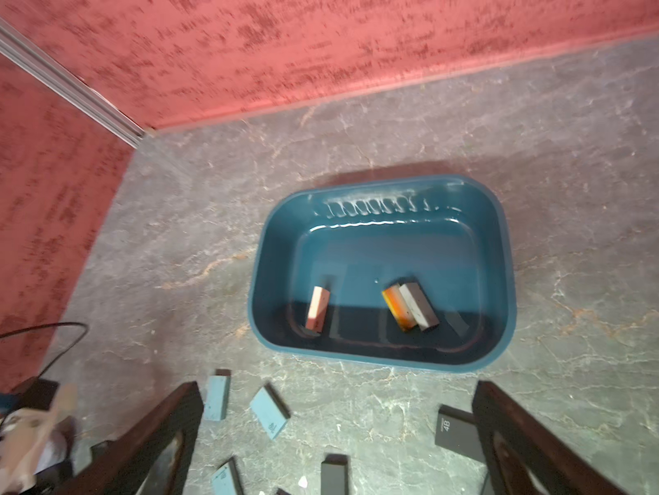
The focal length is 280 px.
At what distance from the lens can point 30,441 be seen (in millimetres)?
261

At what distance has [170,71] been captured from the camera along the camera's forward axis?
49.6 centimetres

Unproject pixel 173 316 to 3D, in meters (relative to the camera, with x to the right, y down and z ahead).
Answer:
(-0.228, 0.094, 0.414)

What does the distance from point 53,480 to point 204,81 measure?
1.754 feet

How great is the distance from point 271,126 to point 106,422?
0.48 metres

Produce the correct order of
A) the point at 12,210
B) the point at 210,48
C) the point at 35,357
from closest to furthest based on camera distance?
the point at 210,48, the point at 12,210, the point at 35,357

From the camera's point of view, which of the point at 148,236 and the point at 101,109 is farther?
the point at 101,109

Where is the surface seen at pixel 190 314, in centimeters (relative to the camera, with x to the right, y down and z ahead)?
(-20.0, 8.9, 40.5)

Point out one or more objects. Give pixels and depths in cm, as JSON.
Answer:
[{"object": "box", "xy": [504, 256], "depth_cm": 21.9}]

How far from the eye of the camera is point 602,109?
29.1cm

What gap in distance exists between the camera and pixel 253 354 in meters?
0.35

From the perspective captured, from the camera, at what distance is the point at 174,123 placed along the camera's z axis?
0.63 metres

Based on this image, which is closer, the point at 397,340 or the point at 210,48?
the point at 397,340

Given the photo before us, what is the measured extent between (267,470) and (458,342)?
0.765ft

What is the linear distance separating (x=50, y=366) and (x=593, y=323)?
744mm

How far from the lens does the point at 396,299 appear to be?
0.29 metres

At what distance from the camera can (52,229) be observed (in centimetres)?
54.6

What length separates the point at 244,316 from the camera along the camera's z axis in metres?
0.37
